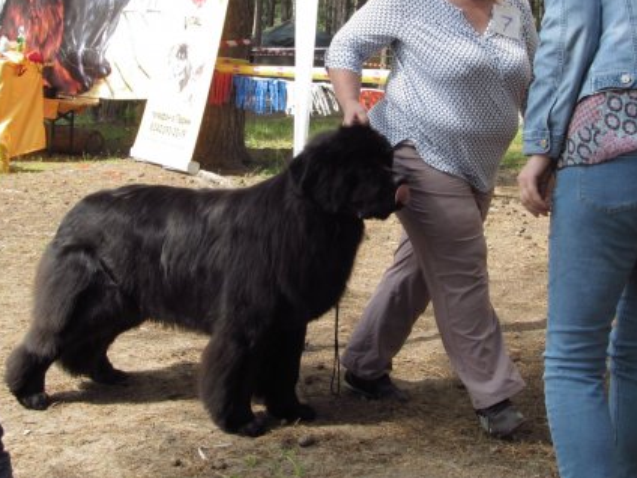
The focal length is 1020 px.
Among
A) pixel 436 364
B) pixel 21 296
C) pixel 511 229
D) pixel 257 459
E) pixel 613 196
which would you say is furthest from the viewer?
pixel 511 229

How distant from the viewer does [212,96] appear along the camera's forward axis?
9.17 metres

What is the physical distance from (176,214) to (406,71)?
3.32 feet

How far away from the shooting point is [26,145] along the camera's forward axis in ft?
31.2

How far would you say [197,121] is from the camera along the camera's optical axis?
8.60 meters

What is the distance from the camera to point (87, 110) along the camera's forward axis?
470 inches

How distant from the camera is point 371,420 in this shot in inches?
155

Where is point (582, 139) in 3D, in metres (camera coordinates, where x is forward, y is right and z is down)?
(2.35, 0.61, -0.23)

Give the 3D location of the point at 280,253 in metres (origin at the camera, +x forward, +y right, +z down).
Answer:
(3.56, -0.13, 0.05)

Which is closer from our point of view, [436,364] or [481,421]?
[481,421]

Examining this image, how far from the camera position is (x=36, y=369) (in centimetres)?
397

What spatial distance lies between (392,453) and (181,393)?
3.42 ft

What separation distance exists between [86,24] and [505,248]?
529 cm

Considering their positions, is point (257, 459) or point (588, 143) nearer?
point (588, 143)

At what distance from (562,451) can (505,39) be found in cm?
166

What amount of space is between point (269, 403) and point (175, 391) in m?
0.56

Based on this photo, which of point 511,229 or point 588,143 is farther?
point 511,229

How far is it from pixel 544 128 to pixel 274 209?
1384 mm

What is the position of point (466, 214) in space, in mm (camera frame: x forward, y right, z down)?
(3600, 519, -88)

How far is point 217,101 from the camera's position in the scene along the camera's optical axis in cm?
919

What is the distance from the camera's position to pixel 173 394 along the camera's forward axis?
13.8 feet

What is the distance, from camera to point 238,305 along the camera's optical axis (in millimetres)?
3642

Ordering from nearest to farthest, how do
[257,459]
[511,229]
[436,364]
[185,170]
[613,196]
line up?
[613,196] → [257,459] → [436,364] → [511,229] → [185,170]
